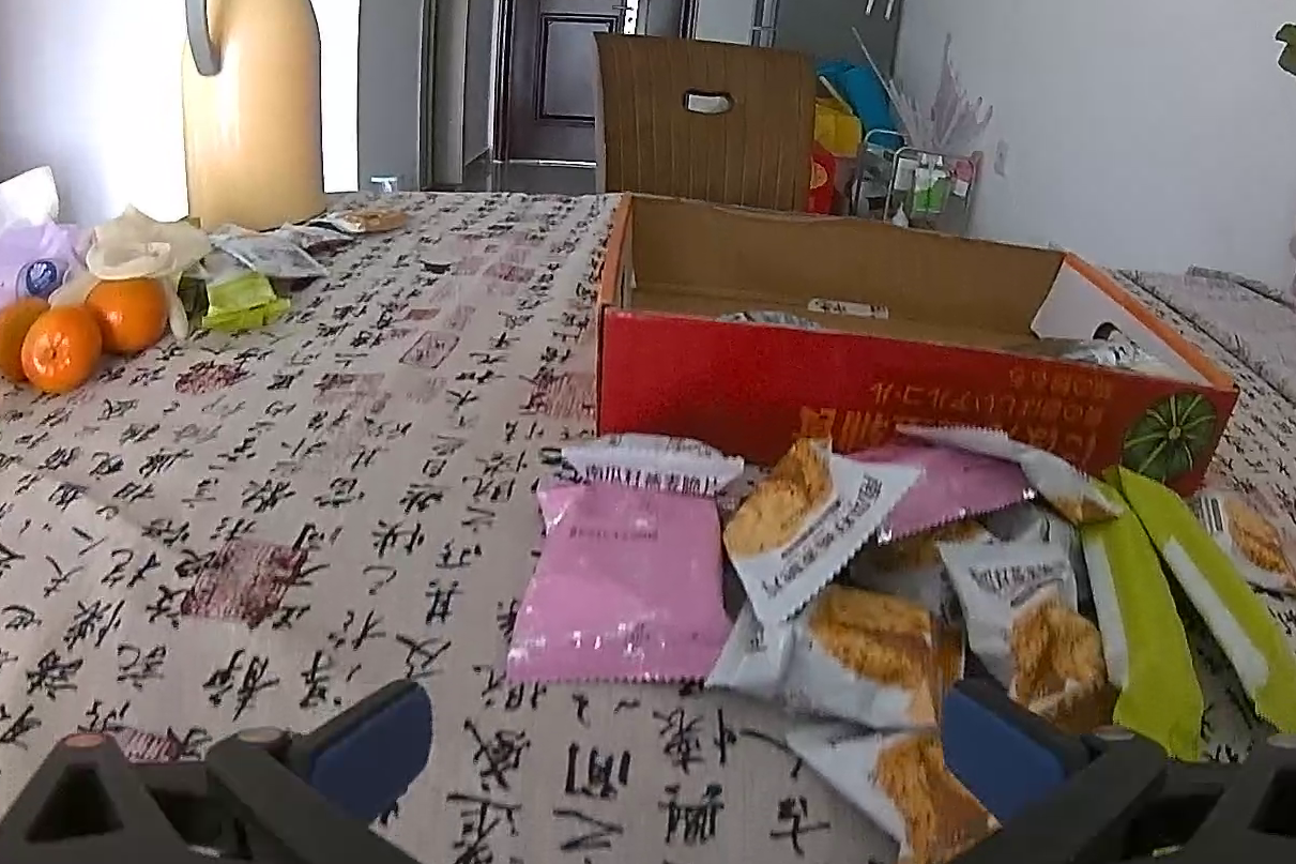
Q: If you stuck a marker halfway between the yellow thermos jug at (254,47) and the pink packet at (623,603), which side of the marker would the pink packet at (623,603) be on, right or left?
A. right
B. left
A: A
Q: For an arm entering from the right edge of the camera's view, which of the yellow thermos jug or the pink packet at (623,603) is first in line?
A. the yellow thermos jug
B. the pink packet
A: B
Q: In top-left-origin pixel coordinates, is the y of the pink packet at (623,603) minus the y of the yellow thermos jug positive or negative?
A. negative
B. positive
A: B
